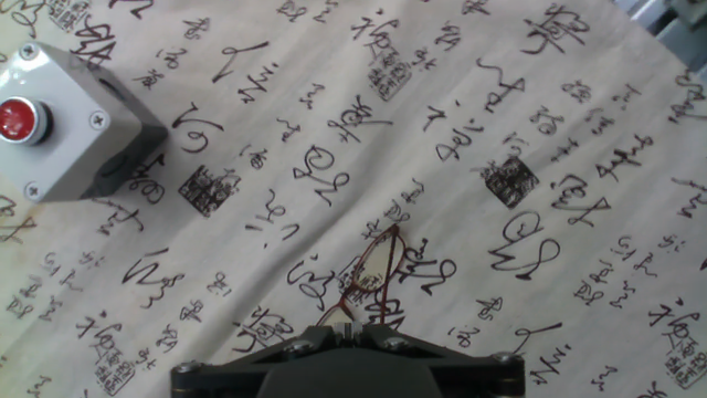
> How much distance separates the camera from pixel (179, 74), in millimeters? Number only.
378
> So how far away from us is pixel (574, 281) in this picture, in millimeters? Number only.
371
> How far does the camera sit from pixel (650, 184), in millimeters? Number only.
367
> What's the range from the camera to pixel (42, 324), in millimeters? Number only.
390
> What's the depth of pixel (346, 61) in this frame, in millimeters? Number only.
371
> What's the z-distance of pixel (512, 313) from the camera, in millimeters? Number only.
374
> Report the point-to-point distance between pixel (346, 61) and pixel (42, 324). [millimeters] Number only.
311
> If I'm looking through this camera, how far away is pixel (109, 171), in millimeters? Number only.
349
